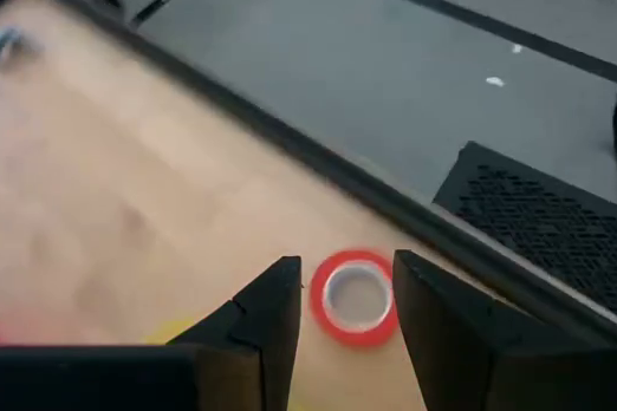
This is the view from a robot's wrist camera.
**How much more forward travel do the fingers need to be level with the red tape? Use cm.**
8.6 cm

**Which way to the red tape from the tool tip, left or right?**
right

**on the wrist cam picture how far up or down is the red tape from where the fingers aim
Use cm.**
10.0 cm down

